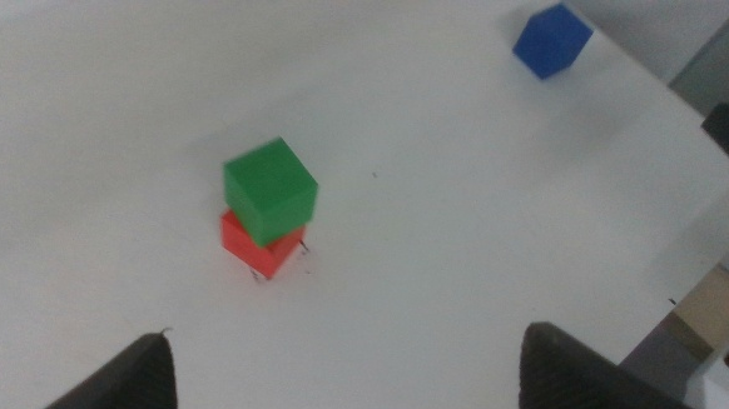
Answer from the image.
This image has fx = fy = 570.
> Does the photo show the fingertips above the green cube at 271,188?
no
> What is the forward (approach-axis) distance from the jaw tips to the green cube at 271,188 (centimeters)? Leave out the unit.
28.9
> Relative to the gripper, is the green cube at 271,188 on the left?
yes
